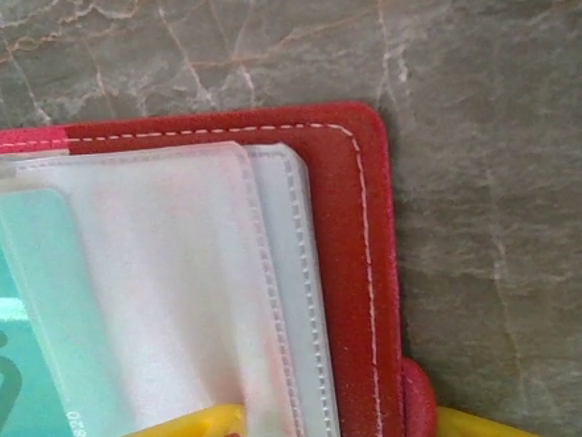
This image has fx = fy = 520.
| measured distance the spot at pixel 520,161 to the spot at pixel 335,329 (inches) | 1.5 |
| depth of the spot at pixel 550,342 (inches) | 3.0 |
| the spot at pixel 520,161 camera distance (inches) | 2.7 |
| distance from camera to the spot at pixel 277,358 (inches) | 3.4 |
